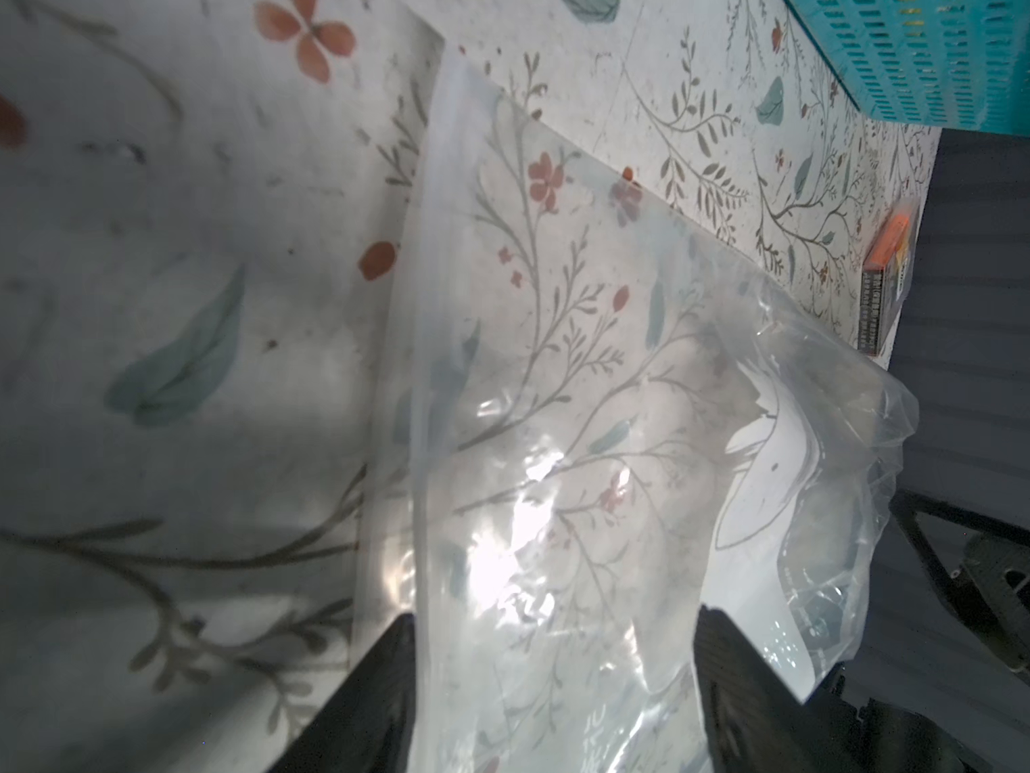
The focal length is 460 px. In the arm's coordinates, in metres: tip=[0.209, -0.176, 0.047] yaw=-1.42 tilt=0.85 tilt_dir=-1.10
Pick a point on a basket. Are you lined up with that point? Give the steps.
Basket: at (974, 50)
Going straight down, the gripper lands at: (452, 565)
Offset right in the picture ≈ 0.221 m
Offset up in the picture ≈ 0.155 m
Picture right, in the arm's axes = (cos(yaw), sin(yaw)) = (cos(-1.42), sin(-1.42)) = (0.150, -0.989)
Picture up, in the arm's axes = (-sin(yaw), cos(yaw)) = (0.989, 0.150)
Move = offset right × picture right + offset up × picture up = 0.221 × (0.150, -0.989) + 0.155 × (0.989, 0.150) = (0.186, -0.195) m
Target = tip + move = (0.209, -0.176) + (0.186, -0.195) = (0.395, -0.371) m
Length of the move = √(0.186² + (-0.195)²) = 0.269 m
Lined up (within 0.02 m)? 0.269 ≥ 0.02, so no
